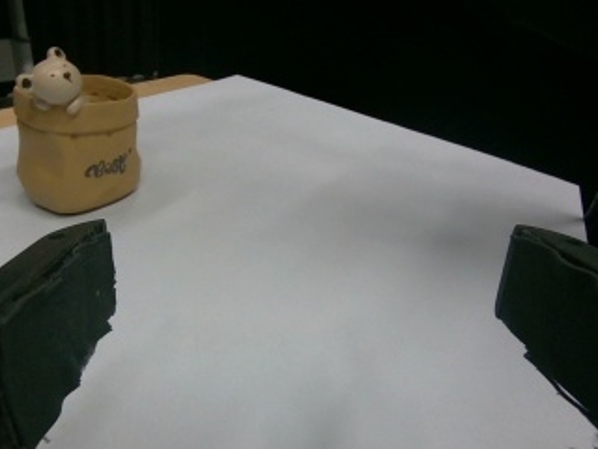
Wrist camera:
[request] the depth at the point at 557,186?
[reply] 50.1cm
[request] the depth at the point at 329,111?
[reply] 58.6cm
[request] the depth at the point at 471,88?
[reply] 69.6cm
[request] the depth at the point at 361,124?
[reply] 56.3cm
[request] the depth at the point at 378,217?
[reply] 35.6cm
